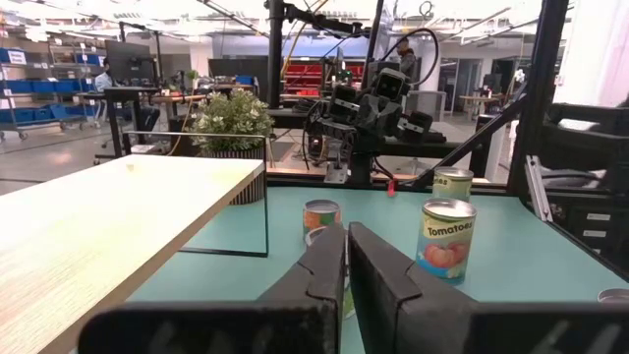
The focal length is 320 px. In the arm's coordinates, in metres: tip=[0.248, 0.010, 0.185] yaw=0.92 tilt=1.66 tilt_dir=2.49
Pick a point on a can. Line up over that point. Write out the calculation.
Can: at (448, 217)
Spot straight below the gripper: below the picture
Error right in the picture ≈ 0.155 m
Error up in the picture ≈ 0.267 m
Picture right, in the arm's axes = (cos(yaw), sin(yaw)) = (cos(0.92), sin(0.92)) = (0.606, 0.796)
Picture up, in the arm's axes = (-sin(yaw), cos(yaw)) = (-0.796, 0.606)
Move = error right · picture right + error up · picture up = 0.155 · (0.606, 0.796) + 0.267 · (-0.796, 0.606) = (-0.119, 0.285) m
Target = tip + move = (0.248, 0.010) + (-0.119, 0.285) = (0.129, 0.295) m
Distance to move = √((-0.119)² + 0.285²) = 0.309 m
Lined up already (within 0.02 m)? 0.309 ≥ 0.02, so no
